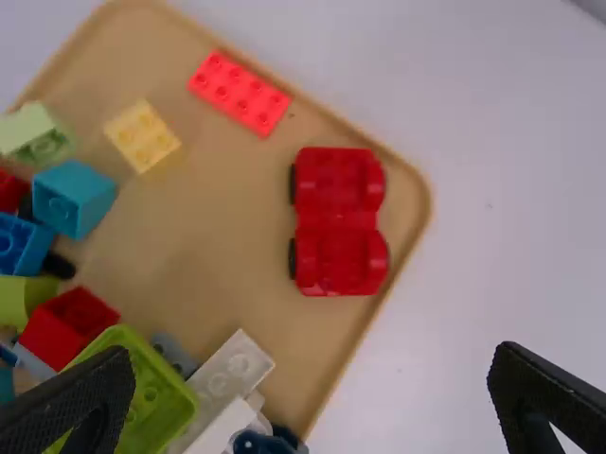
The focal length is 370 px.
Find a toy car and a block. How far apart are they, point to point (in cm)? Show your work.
Toy car: pixel (337, 248), depth ≈ 23.1 cm
Block: pixel (74, 196), depth ≈ 20.8 cm
Offset in the image plane ≈ 15.4 cm
Depth offset = 23.1 - 20.8 = 2.3 cm
Straight-line distance = √(offset in the image plane² + depth offset²) = √(15.4² + 2.3²) = 15.6 cm
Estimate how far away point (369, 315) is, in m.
0.251
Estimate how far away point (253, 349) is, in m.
0.227
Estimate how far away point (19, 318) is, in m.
0.205
